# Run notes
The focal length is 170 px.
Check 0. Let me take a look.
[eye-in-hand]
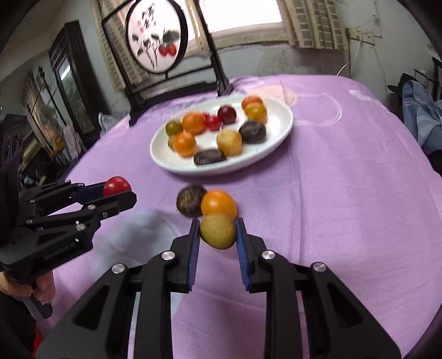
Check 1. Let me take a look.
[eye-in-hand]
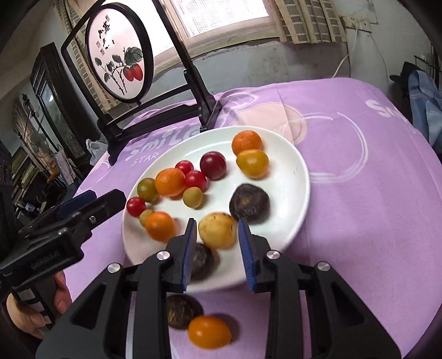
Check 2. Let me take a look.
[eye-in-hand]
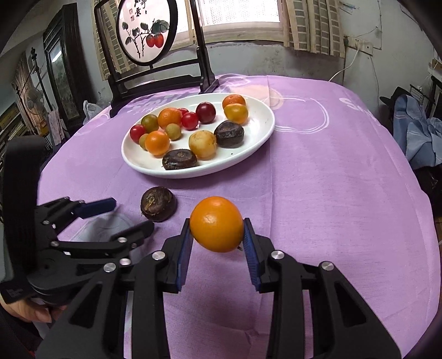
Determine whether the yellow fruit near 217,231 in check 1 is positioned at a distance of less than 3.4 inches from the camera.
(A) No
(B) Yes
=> A
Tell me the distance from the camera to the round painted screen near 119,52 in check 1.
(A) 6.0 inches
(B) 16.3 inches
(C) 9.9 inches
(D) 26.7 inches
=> C
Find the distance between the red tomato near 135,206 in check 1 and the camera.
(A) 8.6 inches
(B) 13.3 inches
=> A
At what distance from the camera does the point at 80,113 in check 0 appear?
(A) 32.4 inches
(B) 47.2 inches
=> B
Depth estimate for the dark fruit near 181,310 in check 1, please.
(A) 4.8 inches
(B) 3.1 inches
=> A
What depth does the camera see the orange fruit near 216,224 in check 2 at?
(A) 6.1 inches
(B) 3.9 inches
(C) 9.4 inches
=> B
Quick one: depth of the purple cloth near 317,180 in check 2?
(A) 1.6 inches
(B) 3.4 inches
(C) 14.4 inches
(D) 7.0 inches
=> D
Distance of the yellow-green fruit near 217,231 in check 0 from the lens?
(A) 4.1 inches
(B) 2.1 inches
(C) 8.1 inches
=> A
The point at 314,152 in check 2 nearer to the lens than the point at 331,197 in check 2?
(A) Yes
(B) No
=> B
